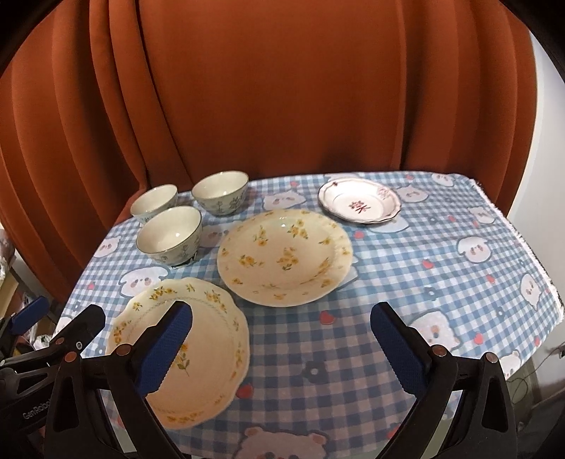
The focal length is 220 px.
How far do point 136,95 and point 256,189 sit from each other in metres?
0.407

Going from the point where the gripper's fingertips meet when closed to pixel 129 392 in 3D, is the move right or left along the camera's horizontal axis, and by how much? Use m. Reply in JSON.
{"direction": "left", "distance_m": 0.048}

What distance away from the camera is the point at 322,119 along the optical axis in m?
0.465

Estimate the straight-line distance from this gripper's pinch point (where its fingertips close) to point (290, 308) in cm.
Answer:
17.0

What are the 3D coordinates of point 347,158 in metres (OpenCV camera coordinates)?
(0.180, -0.228, 0.542)

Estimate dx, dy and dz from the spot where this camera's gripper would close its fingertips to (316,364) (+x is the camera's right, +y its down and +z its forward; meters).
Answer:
(0.041, 0.108, 0.097)

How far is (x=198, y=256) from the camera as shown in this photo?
382 millimetres

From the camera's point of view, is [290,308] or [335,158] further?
[335,158]

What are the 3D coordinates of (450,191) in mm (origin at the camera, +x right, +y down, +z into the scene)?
(504, -149, 488)

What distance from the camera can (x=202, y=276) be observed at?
34.5 cm

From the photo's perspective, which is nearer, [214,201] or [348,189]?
[214,201]

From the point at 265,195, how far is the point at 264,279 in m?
0.264

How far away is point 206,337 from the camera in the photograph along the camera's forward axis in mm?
252

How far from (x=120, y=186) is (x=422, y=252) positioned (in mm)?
816

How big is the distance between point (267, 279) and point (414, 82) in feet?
2.021

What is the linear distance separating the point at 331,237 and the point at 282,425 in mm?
278

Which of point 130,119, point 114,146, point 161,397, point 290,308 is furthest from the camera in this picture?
point 114,146

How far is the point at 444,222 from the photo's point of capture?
392mm

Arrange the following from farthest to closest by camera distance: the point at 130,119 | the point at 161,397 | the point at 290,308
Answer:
1. the point at 130,119
2. the point at 290,308
3. the point at 161,397

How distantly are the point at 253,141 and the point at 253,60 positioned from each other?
20.8 centimetres

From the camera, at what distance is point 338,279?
0.276 meters

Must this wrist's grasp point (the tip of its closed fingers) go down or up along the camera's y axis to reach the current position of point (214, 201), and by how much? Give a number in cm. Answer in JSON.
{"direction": "up", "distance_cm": 11.5}

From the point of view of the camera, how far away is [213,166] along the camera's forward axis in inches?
21.29

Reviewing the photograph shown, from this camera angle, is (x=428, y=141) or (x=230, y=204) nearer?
(x=230, y=204)

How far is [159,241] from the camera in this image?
368 millimetres

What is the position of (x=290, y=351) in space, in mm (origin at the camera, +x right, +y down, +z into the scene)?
(11, 133, 243)

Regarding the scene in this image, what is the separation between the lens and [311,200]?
1.594 feet
